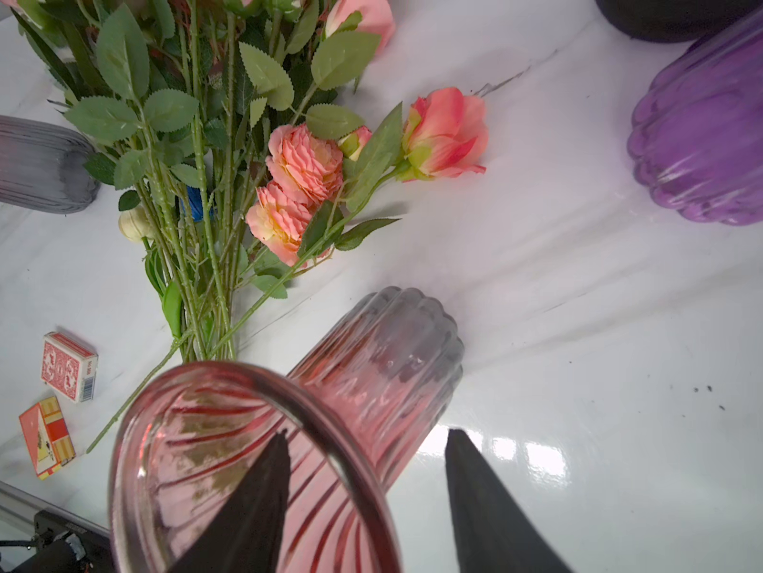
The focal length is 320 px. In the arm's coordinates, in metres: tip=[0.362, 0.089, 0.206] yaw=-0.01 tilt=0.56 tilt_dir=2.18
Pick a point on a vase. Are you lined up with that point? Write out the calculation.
Vase: pixel (729, 146)
Spot straight below the gripper: (442, 335)
Offset right in the image ≈ 0.147 m
Offset up in the image ≈ 0.111 m
Image right, in the arm's axes = (cos(yaw), sin(yaw)) = (cos(-0.01), sin(-0.01)) = (1.000, -0.010)
Image up, in the arm's axes = (-sin(yaw), cos(yaw)) = (0.010, 1.000)
Move = offset right × image right + offset up × image up = 0.147 × (1.000, -0.010) + 0.111 × (0.010, 1.000) = (0.148, 0.110) m
Goal = tip + move = (0.362, 0.089) + (0.148, 0.110) = (0.510, 0.199) m
Distance to move = √(0.148² + 0.110²) = 0.184 m
Lined up (within 0.02 m)? 0.184 ≥ 0.02, so no
